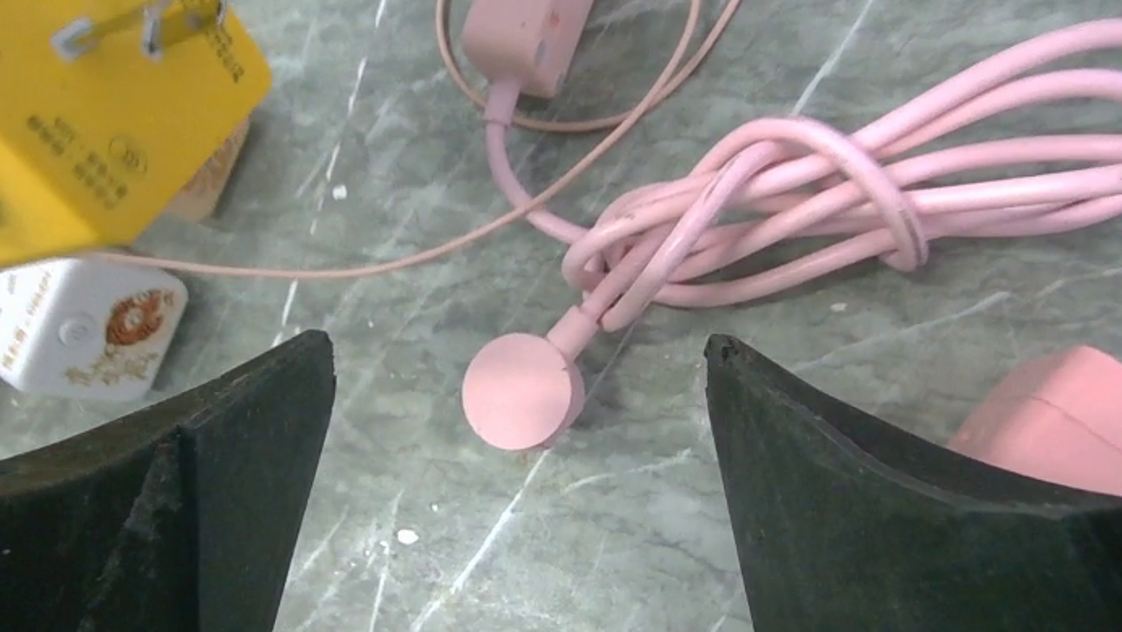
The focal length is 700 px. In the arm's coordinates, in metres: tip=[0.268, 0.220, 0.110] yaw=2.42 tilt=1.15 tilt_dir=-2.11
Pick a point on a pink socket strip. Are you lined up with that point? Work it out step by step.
Pink socket strip: pixel (824, 182)
Going straight down, the gripper lands at: (640, 381)
Offset right in the picture: about 0.064 m
Offset up in the picture: about 0.050 m
Picture right, in the arm's axes = (cos(yaw), sin(yaw)) = (cos(2.42), sin(2.42)) = (-0.751, 0.661)
Picture up, in the arm's axes = (-sin(yaw), cos(yaw)) = (-0.661, -0.751)
Move = offset right * picture right + offset up * picture up = 0.064 * (-0.751, 0.661) + 0.050 * (-0.661, -0.751) = (-0.081, 0.005) m
Goal = tip + move = (0.268, 0.220) + (-0.081, 0.005) = (0.187, 0.225) m
Distance to move = sqrt((-0.081)^2 + 0.005^2) = 0.081 m
Lined up (within 0.02 m)? 0.081 >= 0.02, so no
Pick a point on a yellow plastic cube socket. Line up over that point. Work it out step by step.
Yellow plastic cube socket: pixel (70, 141)
Going straight down, the gripper lands at: (640, 381)
Offset right in the picture: about -0.049 m
Offset up in the picture: about 0.028 m
Picture right, in the arm's axes = (cos(yaw), sin(yaw)) = (cos(2.42), sin(2.42)) = (-0.751, 0.661)
Picture up, in the arm's axes = (-sin(yaw), cos(yaw)) = (-0.661, -0.751)
Move = offset right * picture right + offset up * picture up = -0.049 * (-0.751, 0.661) + 0.028 * (-0.661, -0.751) = (0.018, -0.053) m
Goal = tip + move = (0.268, 0.220) + (0.018, -0.053) = (0.286, 0.167) m
Distance to move = sqrt(0.018^2 + (-0.053)^2) = 0.056 m
Already lined up (within 0.02 m)? 0.056 >= 0.02, so no
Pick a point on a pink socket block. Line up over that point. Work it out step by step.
Pink socket block: pixel (1077, 425)
Going straight down, the gripper lands at: (640, 381)
Offset right in the picture: about 0.108 m
Offset up in the picture: about -0.017 m
Picture right, in the arm's axes = (cos(yaw), sin(yaw)) = (cos(2.42), sin(2.42)) = (-0.751, 0.661)
Picture up, in the arm's axes = (-sin(yaw), cos(yaw)) = (-0.661, -0.751)
Move = offset right * picture right + offset up * picture up = 0.108 * (-0.751, 0.661) + (-0.017) * (-0.661, -0.751) = (-0.070, 0.084) m
Goal = tip + move = (0.268, 0.220) + (-0.070, 0.084) = (0.198, 0.304) m
Distance to move = sqrt((-0.070)^2 + 0.084^2) = 0.109 m
Already lined up (within 0.02 m)? 0.109 >= 0.02, so no
